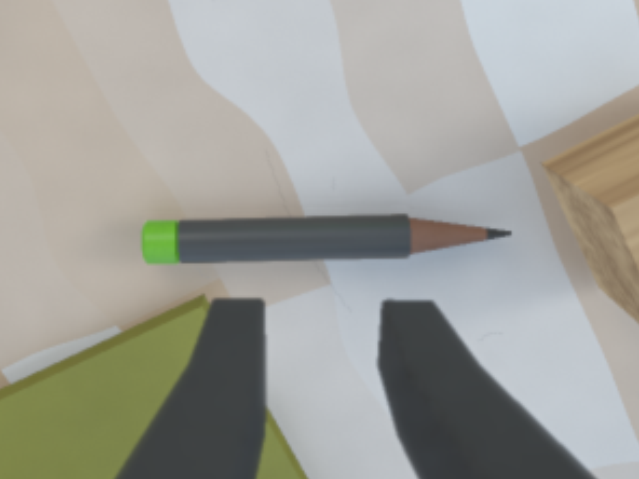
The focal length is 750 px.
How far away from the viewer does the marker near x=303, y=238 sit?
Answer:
Somewhere near 20.7 cm.
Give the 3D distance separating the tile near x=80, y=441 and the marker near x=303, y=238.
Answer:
Roughly 9.5 cm.
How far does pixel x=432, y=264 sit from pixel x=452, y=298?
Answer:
1.3 cm
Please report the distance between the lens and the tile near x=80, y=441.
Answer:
About 22.6 cm.
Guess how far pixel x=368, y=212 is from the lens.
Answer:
21.9 cm from the camera.
